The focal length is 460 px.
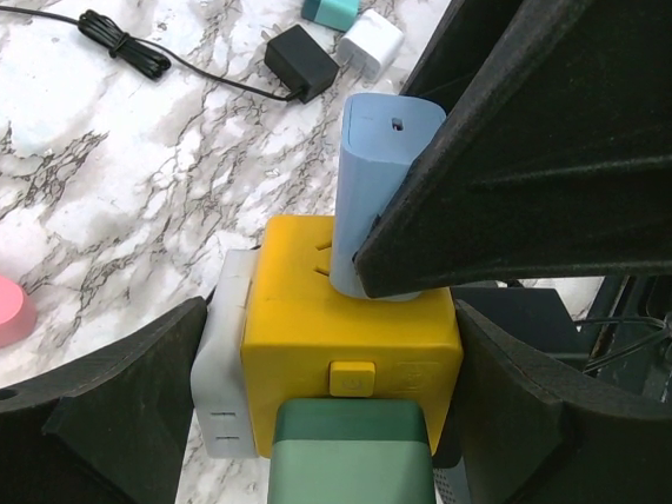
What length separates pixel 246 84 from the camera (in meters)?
0.363

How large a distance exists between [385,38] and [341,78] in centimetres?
4.8

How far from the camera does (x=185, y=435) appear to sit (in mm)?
135

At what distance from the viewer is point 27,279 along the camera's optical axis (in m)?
0.280

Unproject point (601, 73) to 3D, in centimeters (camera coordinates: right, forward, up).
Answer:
(4.5, 7.7, 3.0)

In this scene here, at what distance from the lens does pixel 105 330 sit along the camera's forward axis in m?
0.284

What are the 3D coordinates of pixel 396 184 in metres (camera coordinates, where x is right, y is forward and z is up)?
(0.013, 0.102, 0.015)

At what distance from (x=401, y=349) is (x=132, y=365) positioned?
0.063 meters

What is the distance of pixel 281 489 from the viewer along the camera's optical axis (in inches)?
4.22

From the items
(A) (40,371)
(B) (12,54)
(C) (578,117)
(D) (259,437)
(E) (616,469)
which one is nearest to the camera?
(E) (616,469)

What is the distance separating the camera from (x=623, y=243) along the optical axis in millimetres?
93

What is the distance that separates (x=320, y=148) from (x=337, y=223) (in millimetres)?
261

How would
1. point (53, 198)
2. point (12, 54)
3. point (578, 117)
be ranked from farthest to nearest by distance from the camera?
point (12, 54), point (53, 198), point (578, 117)

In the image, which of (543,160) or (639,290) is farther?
(639,290)

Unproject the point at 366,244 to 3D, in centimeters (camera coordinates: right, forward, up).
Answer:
(0.7, 10.9, 0.2)

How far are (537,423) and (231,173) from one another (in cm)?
29.3

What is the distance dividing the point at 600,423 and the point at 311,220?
0.370 feet

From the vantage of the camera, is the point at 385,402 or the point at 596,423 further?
the point at 385,402

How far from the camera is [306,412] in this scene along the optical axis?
4.74 inches

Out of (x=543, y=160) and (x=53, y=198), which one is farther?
(x=53, y=198)

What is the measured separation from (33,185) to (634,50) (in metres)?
0.330

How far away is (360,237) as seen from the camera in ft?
0.366

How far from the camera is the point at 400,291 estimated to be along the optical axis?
0.113m
